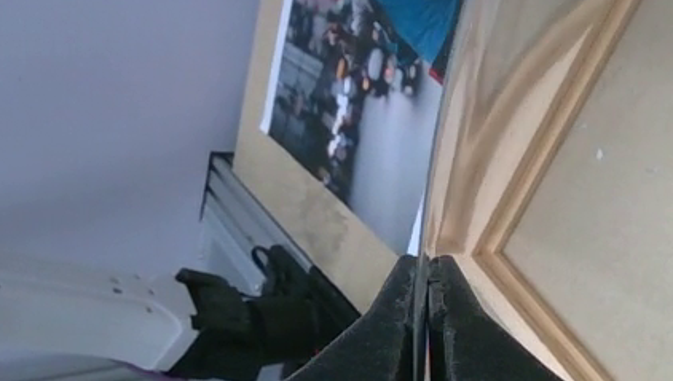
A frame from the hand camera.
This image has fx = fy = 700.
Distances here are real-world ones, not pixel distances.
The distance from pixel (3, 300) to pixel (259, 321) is 213 mm.
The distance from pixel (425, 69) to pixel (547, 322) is 212 mm.
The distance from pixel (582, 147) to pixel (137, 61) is 528 mm.
